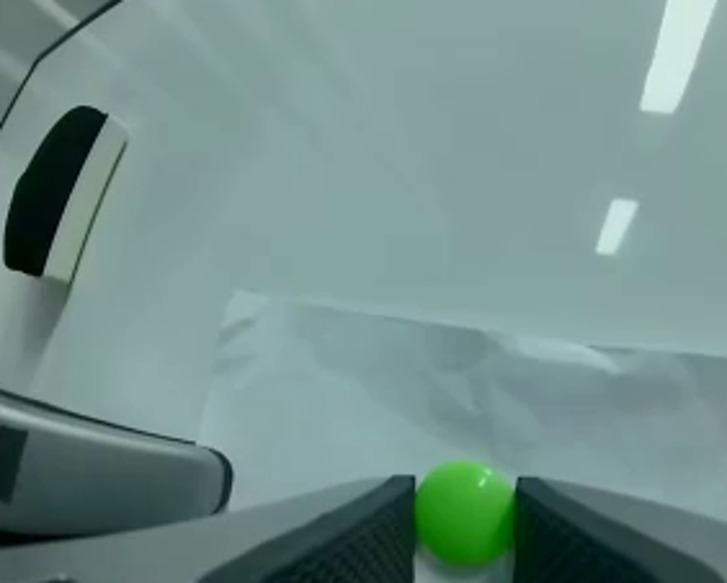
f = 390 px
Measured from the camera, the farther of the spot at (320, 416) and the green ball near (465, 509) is the spot at (320, 416).
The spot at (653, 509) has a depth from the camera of 6.8 centimeters.
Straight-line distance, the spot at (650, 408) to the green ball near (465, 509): 6.0 centimeters.
